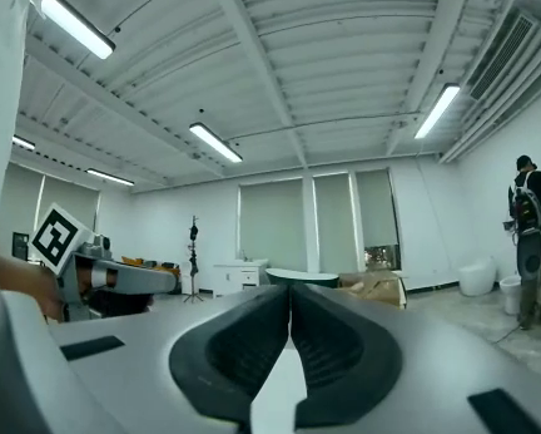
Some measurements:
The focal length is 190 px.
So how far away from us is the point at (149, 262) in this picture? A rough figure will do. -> ~3.8 m.
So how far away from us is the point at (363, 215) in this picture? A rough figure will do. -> ~3.7 m.
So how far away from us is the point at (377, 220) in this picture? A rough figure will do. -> ~3.6 m.
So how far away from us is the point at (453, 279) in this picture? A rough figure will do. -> ~2.7 m.
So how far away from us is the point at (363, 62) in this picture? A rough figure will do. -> ~1.4 m.
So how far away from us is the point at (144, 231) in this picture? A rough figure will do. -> ~5.2 m.
